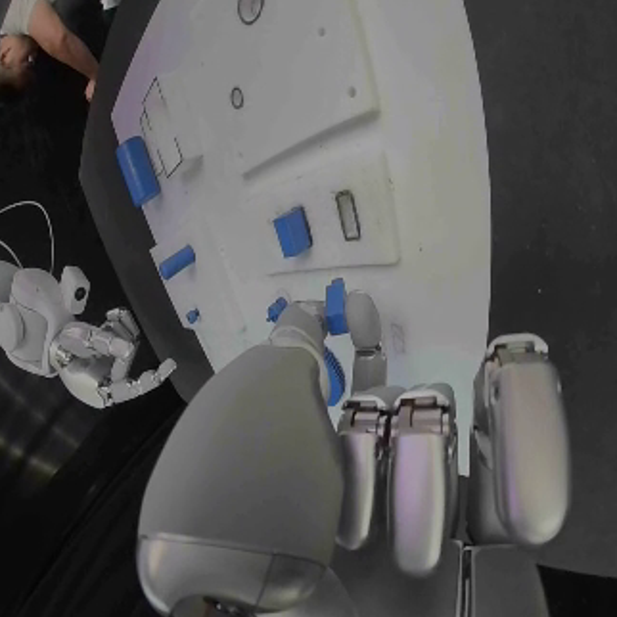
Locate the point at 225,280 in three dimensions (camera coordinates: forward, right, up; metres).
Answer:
(0.260, -0.085, 0.024)

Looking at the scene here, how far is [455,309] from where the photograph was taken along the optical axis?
138mm

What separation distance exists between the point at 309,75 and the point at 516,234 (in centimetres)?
12.6

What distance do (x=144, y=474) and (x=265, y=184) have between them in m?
1.18

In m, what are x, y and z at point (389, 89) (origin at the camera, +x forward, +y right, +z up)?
(0.111, 0.038, 0.089)

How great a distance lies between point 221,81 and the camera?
158mm

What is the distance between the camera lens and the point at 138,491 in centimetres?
83.4

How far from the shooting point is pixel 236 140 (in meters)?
0.17

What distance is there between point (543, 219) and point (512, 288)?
35 millimetres

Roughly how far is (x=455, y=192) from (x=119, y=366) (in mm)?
369

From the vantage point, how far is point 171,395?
1.23 m

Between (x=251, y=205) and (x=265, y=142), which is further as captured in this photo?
(x=251, y=205)

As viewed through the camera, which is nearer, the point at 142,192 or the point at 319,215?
the point at 319,215

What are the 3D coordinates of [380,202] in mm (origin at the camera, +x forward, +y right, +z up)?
(133, 38, 46)

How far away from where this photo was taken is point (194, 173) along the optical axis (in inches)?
8.76

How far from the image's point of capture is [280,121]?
145 millimetres

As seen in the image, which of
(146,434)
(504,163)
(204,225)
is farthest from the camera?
(146,434)

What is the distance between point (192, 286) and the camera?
288 millimetres

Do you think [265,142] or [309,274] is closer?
[265,142]

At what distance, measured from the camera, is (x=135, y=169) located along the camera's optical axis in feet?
0.78

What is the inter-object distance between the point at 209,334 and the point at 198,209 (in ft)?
0.49

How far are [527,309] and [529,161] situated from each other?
64 millimetres

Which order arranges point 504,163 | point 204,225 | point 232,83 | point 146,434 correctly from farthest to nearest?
point 146,434 > point 204,225 > point 232,83 > point 504,163
